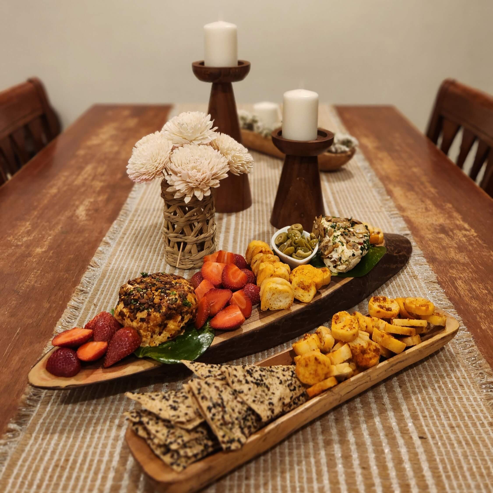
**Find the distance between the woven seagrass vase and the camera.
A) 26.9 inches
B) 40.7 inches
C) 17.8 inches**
B

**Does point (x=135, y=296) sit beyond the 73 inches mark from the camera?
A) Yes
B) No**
B

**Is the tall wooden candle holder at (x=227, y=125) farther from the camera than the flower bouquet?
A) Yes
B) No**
A

